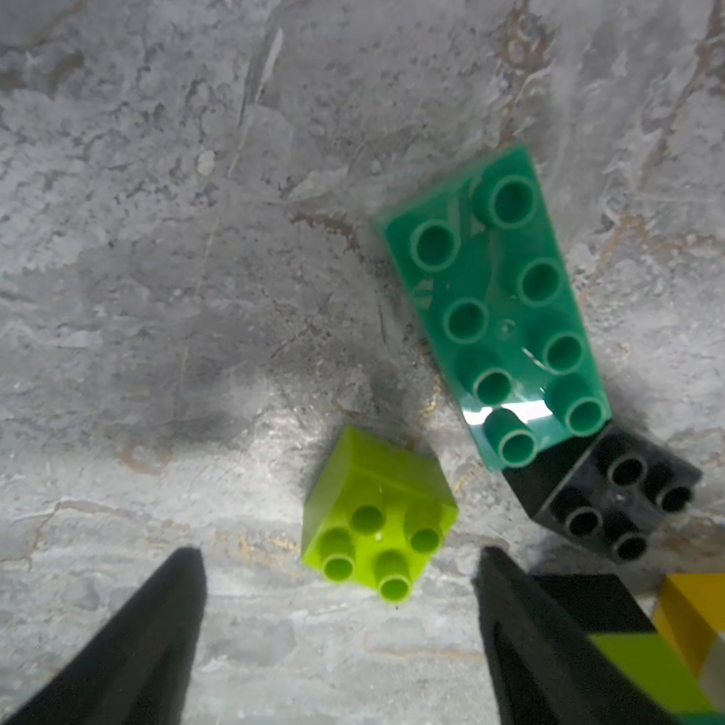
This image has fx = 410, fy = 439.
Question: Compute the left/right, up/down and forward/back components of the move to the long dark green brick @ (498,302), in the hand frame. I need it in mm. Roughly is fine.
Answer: 34 millimeters to the right / 56 millimeters up / 18 millimeters forward.

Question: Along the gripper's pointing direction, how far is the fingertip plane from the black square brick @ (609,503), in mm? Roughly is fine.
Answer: 13 millimeters.

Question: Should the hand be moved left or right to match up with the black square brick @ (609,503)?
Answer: Right.

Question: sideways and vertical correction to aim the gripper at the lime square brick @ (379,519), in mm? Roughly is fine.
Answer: 9 millimeters to the right / 6 millimeters up.

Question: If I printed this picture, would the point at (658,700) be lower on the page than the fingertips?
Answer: Yes.

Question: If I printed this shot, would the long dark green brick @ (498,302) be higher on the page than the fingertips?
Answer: Yes.

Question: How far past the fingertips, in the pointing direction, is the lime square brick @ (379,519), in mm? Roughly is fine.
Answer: 9 millimeters.

